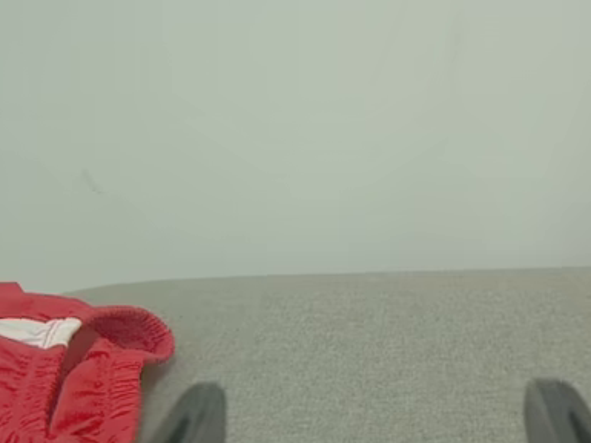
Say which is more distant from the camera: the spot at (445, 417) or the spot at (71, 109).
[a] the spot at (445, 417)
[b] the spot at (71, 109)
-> [b] the spot at (71, 109)
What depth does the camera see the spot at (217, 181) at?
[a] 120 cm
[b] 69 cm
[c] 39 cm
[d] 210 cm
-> [b] 69 cm
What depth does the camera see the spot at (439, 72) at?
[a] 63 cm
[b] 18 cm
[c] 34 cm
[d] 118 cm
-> [a] 63 cm
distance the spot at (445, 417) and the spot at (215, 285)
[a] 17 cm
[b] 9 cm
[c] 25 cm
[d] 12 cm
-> [c] 25 cm
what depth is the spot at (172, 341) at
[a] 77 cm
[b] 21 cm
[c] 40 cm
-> [c] 40 cm
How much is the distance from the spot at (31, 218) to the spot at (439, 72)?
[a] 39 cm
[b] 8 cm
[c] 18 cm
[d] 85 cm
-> [a] 39 cm
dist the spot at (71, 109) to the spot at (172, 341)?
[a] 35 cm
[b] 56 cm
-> [a] 35 cm
